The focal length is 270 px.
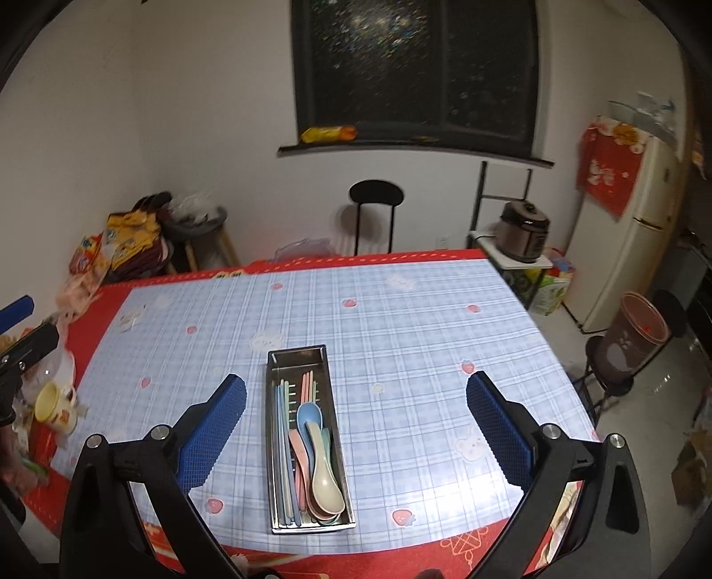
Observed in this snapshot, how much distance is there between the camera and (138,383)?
1.319ft

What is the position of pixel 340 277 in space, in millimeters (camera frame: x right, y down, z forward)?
(-32, -45, 648)

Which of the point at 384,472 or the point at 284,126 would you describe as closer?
the point at 384,472

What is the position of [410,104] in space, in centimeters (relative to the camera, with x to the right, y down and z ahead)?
(28.4, -97.8, 113.0)

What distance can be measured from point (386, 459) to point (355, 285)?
1.264 feet

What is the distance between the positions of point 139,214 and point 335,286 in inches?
38.66

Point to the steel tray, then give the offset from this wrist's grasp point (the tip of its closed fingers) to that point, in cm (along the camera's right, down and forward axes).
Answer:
(273, 446), offset (-10.8, 16.1, 18.2)

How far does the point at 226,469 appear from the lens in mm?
306

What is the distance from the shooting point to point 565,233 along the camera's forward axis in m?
1.55

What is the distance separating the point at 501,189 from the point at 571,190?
2.134 ft

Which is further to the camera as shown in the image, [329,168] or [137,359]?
[329,168]

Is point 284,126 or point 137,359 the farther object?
point 284,126

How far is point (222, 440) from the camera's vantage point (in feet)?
0.28

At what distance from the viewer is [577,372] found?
1155 millimetres

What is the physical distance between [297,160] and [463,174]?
86.1 centimetres

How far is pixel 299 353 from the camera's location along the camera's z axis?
43.5 centimetres

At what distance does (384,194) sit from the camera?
1.13 m

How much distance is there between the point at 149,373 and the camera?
42.3 centimetres
